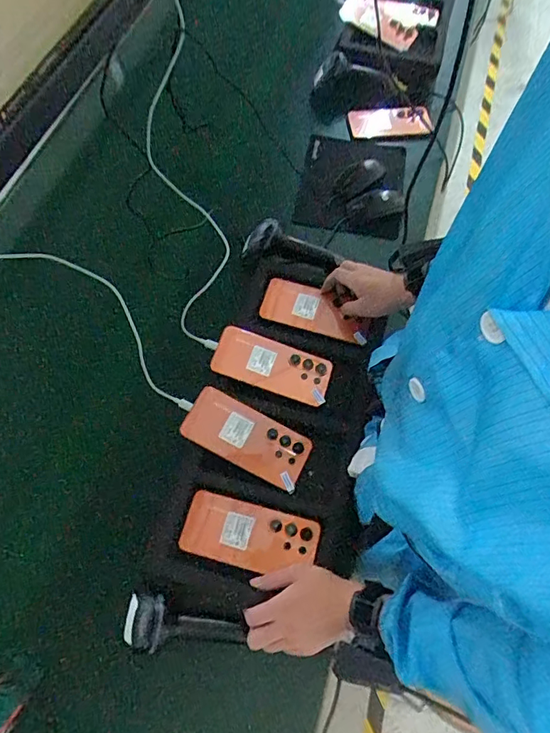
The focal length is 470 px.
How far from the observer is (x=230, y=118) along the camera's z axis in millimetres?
860

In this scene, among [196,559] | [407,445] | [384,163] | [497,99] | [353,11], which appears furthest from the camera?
[497,99]

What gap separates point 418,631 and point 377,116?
95.6 cm

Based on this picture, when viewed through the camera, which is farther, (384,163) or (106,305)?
(384,163)

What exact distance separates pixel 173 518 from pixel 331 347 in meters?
0.327

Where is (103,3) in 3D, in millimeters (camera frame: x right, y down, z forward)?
(-147, -312, 406)

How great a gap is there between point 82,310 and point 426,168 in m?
0.715

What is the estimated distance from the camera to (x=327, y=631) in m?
0.528

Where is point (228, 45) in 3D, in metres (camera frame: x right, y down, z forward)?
(-0.073, -0.506, 0.743)

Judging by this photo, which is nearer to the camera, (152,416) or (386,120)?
(152,416)

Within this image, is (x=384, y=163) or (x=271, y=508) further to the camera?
(x=384, y=163)

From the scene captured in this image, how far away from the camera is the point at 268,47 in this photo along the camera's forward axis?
0.870 metres

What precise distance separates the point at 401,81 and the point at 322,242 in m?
0.467

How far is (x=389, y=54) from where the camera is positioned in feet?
3.319

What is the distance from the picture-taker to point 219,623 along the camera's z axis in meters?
0.555

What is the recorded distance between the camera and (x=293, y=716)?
563 mm

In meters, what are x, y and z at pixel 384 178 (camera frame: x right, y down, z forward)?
(0.214, -0.366, 0.918)

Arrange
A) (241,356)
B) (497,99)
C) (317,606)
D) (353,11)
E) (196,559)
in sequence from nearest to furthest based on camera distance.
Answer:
(317,606), (196,559), (241,356), (353,11), (497,99)

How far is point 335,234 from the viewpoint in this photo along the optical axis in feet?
2.800

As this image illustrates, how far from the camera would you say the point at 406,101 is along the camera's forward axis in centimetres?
101.7

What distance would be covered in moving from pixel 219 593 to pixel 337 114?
91.8cm

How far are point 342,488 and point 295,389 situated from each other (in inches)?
6.00

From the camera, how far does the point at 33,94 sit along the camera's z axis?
353 mm
